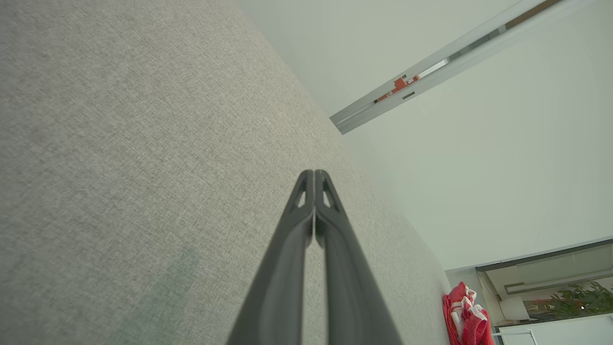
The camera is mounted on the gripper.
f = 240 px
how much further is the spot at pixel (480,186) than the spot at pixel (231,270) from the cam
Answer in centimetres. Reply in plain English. 64.8 centimetres more distance.
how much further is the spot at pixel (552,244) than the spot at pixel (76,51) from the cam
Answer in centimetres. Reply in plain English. 77.9 centimetres more distance.
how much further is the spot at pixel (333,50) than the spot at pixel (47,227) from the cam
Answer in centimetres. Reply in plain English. 53.3 centimetres more distance.
